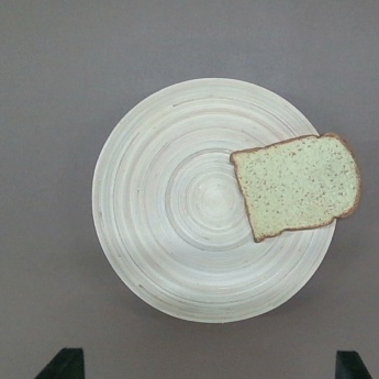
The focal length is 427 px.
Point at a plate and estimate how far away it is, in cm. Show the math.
Pixel: (164, 205)
Opposite edges: (184, 81), (233, 321)
Span in pixels = √((233 - 184)² + (321 - 81)²) = 245 px
Actual span ≈ 30.0 cm
Depth = focal length · actual span / span in pixels = 427 · 30.0 / 245 = 52.3 cm
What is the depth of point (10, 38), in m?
0.52
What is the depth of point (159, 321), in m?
0.57
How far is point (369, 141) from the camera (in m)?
0.55
